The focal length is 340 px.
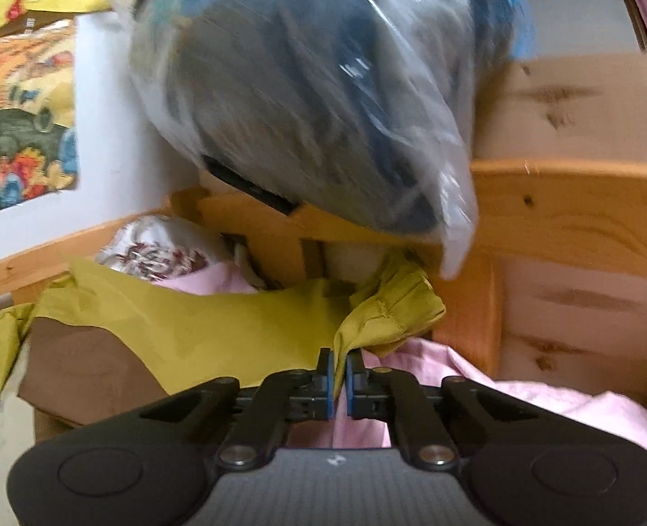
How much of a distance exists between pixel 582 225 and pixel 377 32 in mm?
126

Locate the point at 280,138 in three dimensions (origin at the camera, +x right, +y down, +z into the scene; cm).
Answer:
(-2.1, -5.9, 15.1)

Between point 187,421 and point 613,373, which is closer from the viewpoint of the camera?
point 187,421

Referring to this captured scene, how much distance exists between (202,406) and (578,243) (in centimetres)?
17.1

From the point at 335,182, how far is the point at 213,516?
0.427 feet

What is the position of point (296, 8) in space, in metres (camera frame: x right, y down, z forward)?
(-0.012, -0.102, 0.106)

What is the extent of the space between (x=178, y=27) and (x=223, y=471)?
0.242 metres

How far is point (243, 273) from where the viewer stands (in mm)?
325

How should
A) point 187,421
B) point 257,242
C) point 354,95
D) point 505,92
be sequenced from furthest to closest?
point 257,242 → point 505,92 → point 354,95 → point 187,421

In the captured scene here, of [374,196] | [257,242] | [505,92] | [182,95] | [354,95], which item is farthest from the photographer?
[257,242]

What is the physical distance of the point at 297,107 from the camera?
0.428ft

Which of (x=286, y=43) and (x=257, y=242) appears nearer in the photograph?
(x=286, y=43)

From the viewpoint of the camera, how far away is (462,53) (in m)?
0.113

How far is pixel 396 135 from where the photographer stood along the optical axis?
0.355 ft

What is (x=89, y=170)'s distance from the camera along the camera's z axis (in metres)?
0.469

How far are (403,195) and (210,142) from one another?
0.468ft

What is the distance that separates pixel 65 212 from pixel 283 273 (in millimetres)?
437

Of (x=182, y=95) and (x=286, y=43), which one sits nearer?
(x=286, y=43)

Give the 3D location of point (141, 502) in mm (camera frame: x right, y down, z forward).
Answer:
(-29, 37, 36)

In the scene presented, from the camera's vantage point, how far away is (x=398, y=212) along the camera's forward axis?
0.129 meters

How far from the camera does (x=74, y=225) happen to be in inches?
18.16

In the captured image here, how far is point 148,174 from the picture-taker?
0.536 meters

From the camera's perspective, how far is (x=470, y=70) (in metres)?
0.120
